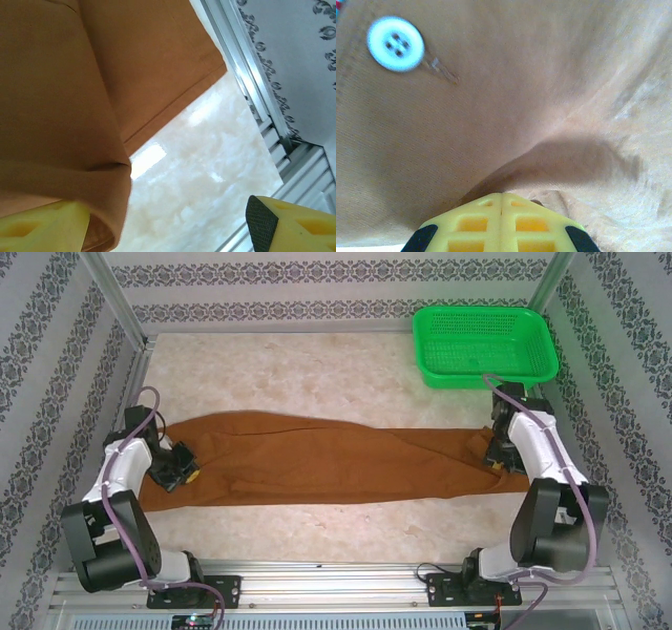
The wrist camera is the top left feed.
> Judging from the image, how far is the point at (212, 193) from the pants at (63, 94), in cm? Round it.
18cm.
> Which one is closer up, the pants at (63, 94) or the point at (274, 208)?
The point at (274, 208).
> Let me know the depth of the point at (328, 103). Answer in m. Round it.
0.24m.
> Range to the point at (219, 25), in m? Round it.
0.22m.
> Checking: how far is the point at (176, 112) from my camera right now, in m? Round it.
0.19m.
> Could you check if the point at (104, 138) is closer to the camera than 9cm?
No.
